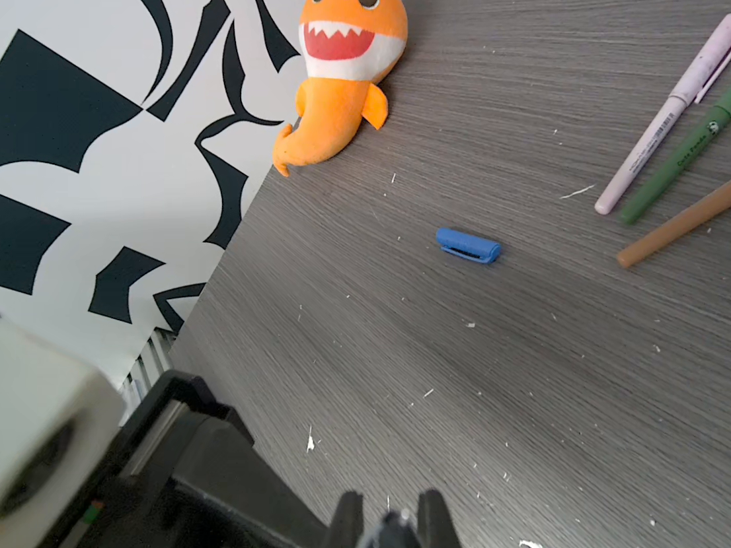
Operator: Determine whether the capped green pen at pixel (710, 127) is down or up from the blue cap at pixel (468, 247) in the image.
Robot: up
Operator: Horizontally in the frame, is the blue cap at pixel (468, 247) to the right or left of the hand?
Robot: right
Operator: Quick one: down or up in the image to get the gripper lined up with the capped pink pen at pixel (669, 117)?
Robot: up
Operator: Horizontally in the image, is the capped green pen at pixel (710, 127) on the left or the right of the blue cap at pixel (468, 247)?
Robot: right
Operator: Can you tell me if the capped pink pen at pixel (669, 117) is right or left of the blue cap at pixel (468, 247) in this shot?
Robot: right
